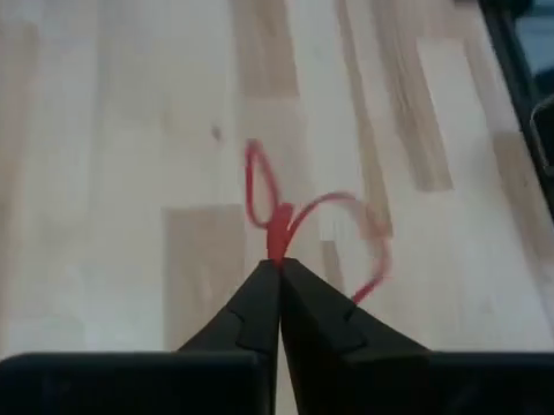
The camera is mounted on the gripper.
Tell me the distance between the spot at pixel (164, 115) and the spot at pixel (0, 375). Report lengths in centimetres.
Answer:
The 3D distance between the spot at pixel (164, 115) and the spot at pixel (0, 375) comes to 22.0 cm.
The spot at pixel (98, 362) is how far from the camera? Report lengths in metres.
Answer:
Measured from the camera, the spot at pixel (98, 362) is 0.033 m away.
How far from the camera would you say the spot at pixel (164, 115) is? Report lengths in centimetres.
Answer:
The estimated depth of the spot at pixel (164, 115) from the camera is 23.5 cm.
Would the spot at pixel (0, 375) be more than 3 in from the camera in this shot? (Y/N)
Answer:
N
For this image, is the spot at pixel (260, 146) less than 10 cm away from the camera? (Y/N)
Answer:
N
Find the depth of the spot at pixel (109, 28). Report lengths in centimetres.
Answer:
In camera coordinates, the spot at pixel (109, 28) has a depth of 25.2 cm.
